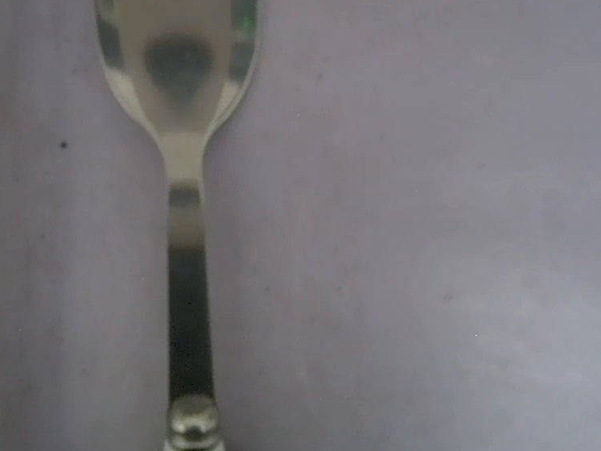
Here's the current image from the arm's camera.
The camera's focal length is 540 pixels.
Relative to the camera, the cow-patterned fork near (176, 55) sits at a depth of 77 mm.
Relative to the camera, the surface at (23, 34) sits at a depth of 78 mm.
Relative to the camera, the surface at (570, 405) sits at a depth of 95 mm.
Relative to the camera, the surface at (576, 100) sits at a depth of 83 mm.
